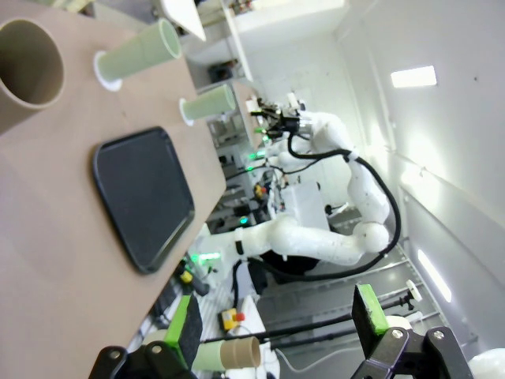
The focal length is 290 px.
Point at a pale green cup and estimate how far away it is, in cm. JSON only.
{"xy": [218, 100], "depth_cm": 92.1}
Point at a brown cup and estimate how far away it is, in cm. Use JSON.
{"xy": [32, 71], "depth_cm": 19.8}
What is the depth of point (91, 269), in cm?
37.7
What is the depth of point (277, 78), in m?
4.894
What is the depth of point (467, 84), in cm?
194.8
